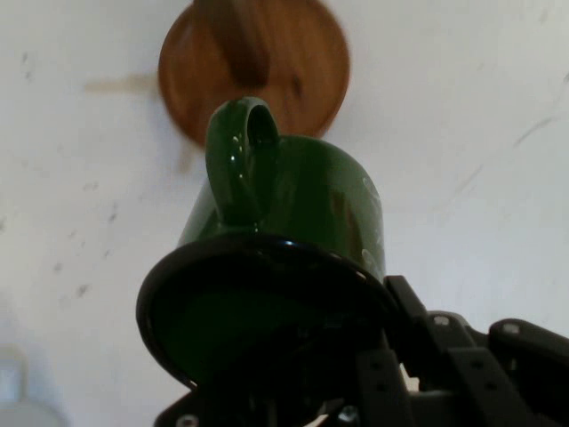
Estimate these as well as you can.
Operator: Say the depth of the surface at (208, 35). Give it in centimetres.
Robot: 42.0 centimetres
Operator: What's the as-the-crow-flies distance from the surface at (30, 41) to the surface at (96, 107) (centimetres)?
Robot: 9.0 centimetres
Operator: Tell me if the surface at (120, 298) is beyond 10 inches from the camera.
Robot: Yes
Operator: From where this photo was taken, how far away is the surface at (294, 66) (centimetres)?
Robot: 41.6 centimetres
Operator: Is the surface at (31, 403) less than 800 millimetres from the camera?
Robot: Yes
